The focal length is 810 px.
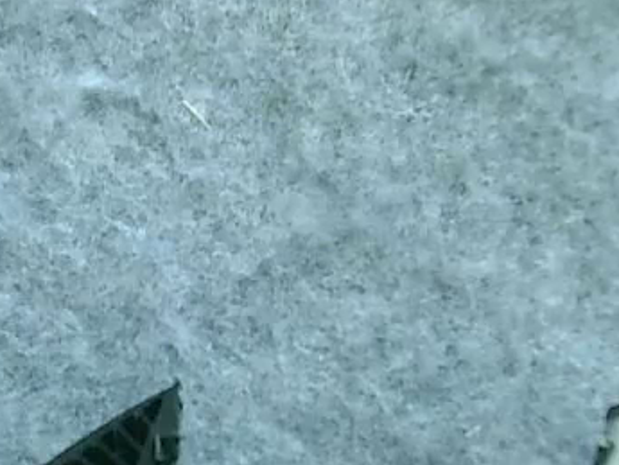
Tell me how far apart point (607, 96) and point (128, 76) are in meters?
0.077

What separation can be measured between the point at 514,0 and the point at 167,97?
0.189ft

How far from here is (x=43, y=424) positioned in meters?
0.128

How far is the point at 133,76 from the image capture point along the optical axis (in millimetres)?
135

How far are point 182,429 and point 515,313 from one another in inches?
2.23

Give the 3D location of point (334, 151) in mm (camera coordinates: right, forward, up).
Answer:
(4, 135, 13)

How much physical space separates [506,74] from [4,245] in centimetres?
8.6

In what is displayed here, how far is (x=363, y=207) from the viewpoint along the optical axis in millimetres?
134

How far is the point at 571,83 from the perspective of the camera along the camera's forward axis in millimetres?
137

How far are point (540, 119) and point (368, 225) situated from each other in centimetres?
3.2

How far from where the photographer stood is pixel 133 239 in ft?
0.432

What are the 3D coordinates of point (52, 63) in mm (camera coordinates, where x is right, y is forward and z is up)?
(-43, 134, 28)

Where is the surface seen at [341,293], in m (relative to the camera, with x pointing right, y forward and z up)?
(0.005, 0.133, -0.010)

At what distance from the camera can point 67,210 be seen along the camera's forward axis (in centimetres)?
13.2

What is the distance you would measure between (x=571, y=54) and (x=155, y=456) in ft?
0.297

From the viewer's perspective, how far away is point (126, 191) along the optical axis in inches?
5.22

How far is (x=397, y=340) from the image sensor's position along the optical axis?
13.2 cm

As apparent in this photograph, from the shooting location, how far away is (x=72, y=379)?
5.08 inches
